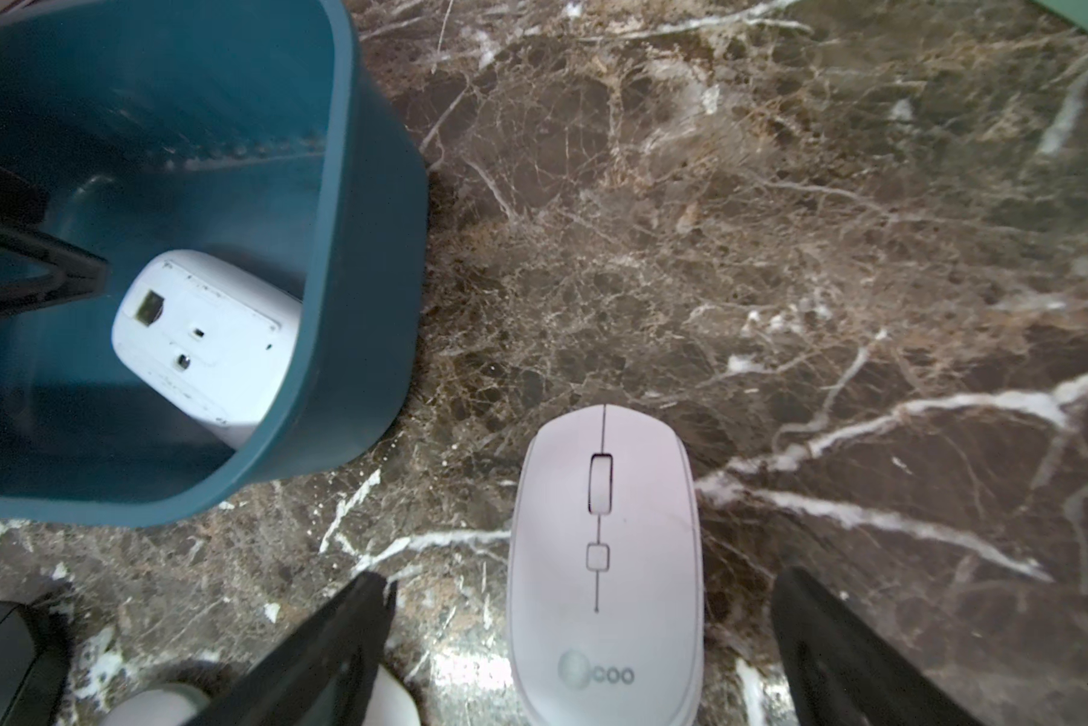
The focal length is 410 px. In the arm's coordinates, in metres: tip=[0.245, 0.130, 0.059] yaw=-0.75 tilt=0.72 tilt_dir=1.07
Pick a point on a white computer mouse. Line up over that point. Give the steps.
White computer mouse: pixel (605, 583)
Spot straight below the gripper: (593, 574)
Gap right in the picture ≈ 0.004 m
Gap up in the picture ≈ -0.002 m
Picture right, in the arm's axes = (cos(yaw), sin(yaw)) = (cos(-0.75), sin(-0.75)) = (0.732, -0.682)
Picture up, in the arm's axes = (-sin(yaw), cos(yaw)) = (0.682, 0.732)
Move = gap right × picture right + gap up × picture up = 0.004 × (0.732, -0.682) + (-0.002) × (0.682, 0.732) = (0.002, -0.004) m
Goal = tip + move = (0.245, 0.130) + (0.002, -0.004) = (0.247, 0.126) m
Length of the move = √(0.002² + (-0.004)²) = 0.004 m
Lined up to begin with (within 0.02 m)? 0.004 < 0.02, so yes
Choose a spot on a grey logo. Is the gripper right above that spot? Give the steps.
Grey logo: pixel (577, 674)
Spot straight below the gripper: (593, 574)
Gap right in the picture ≈ -0.004 m
Gap up in the picture ≈ -0.023 m
Picture right, in the arm's axes = (cos(yaw), sin(yaw)) = (cos(-0.75), sin(-0.75)) = (0.732, -0.682)
Picture up, in the arm's axes = (-sin(yaw), cos(yaw)) = (0.682, 0.732)
Move = gap right × picture right + gap up × picture up = -0.004 × (0.732, -0.682) + (-0.023) × (0.682, 0.732) = (-0.019, -0.014) m
Goal = tip + move = (0.245, 0.130) + (-0.019, -0.014) = (0.226, 0.116) m
Length of the move = √((-0.019)² + (-0.014)²) = 0.024 m
Lined up (within 0.02 m)? 0.024 ≥ 0.02, so no
